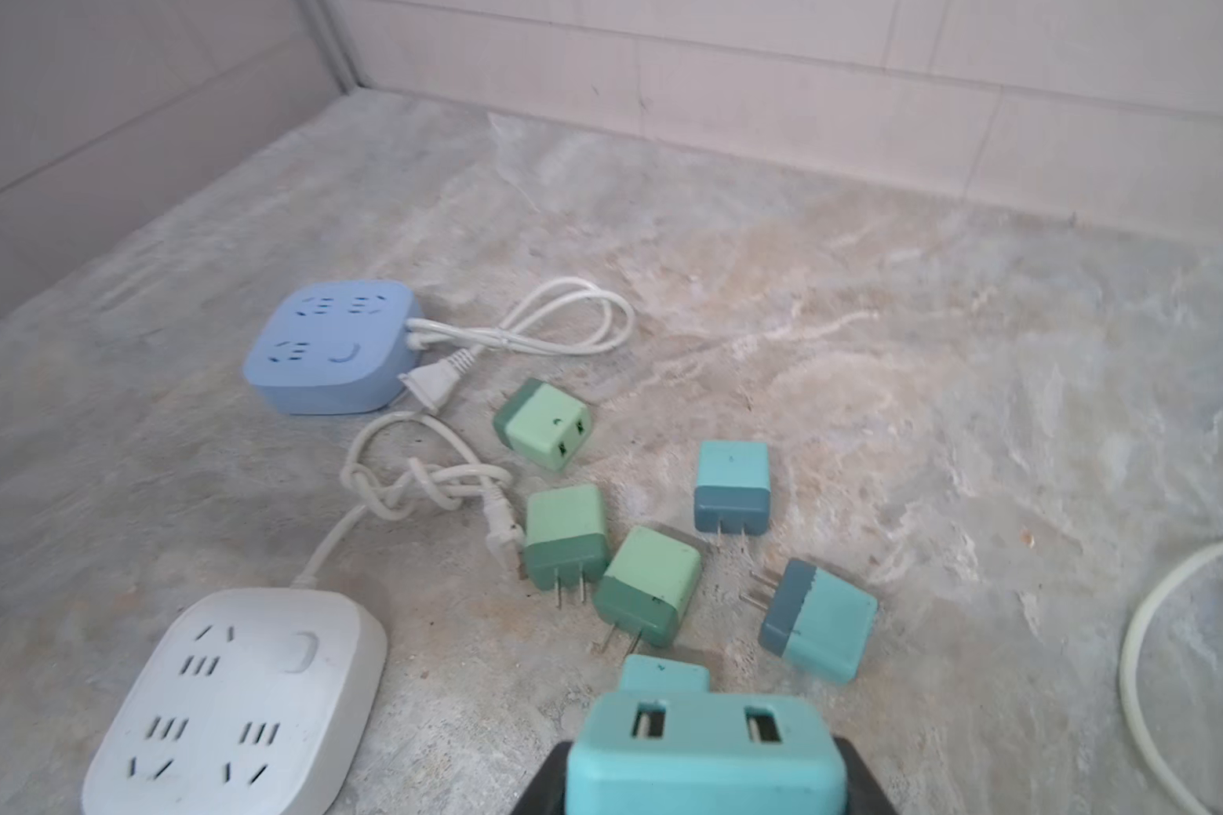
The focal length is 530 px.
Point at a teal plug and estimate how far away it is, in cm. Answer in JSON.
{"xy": [703, 780], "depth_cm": 7.2}
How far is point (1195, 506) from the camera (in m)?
0.302
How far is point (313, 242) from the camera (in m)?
0.471
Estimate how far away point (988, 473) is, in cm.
31.8
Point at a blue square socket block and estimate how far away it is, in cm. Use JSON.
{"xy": [326, 358], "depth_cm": 34.5}
